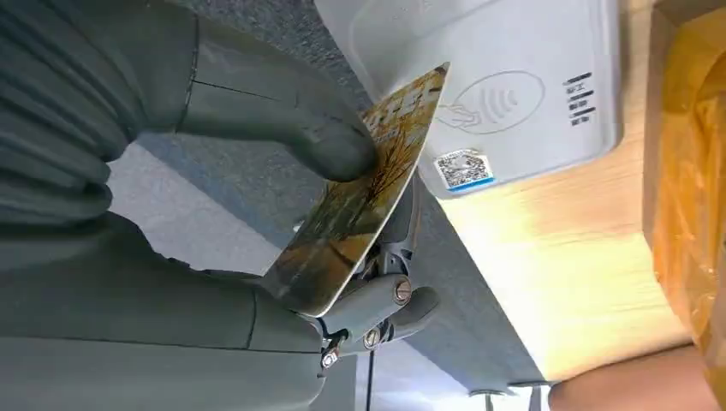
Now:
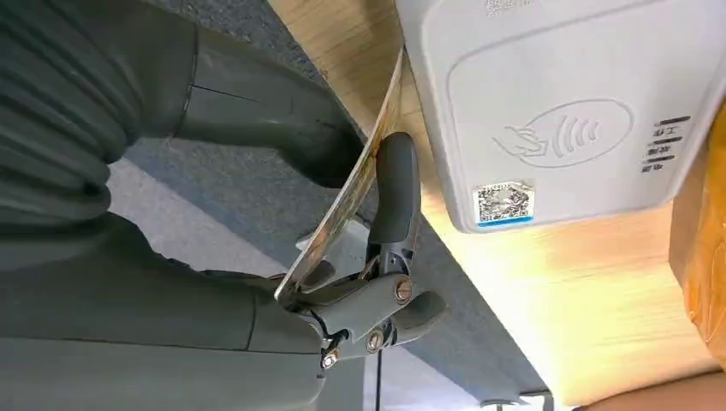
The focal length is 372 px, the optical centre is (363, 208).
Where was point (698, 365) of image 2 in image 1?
[672, 337]
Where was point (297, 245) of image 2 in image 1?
[294, 228]
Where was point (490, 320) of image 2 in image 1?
[483, 310]
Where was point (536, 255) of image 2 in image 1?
[525, 219]
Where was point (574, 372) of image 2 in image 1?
[558, 343]
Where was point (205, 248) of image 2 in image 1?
[203, 230]
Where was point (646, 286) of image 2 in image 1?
[626, 253]
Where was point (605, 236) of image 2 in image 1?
[588, 202]
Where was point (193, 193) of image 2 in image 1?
[194, 173]
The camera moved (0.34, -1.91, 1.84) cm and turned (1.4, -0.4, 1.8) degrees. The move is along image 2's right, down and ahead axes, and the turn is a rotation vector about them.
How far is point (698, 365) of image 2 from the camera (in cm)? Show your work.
Same point in image 1: (672, 337)
Lens distortion: small
Without the rotation = (672, 337) rotated by (-1.4, 0.4, -1.8) degrees = (683, 338)
Shift in y = 338 - 365 = -27 px
Pixels from centre = 338 - 208 = 130 px
Depth = (focal length * move down - pixels from centre * move ahead) / shift = (372 * (-1.91) - 130 * 1.84) / (-27) = (-710.52 - 239.2) / (-27) = -949.72 / (-27) = 35.2 cm
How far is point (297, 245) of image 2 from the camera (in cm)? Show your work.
Same point in image 1: (294, 228)
Lens distortion: small
Without the rotation = (294, 228) rotated by (-1.4, 0.4, -1.8) degrees = (297, 239)
Shift in y = 239 - 245 = -6 px, too small to triangulate
Depth by eye ≈ 160.3 cm
